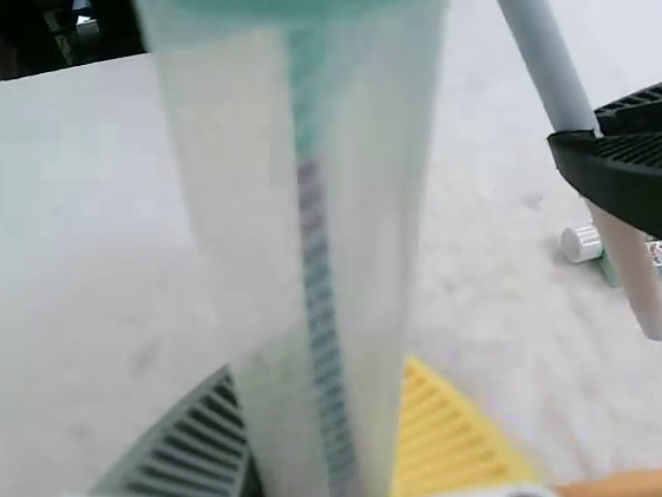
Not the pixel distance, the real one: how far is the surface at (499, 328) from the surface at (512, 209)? 8.5 cm
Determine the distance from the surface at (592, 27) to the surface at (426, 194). 24.9 cm
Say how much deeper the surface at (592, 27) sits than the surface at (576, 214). 12.9 cm
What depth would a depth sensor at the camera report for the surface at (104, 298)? 29.9 cm
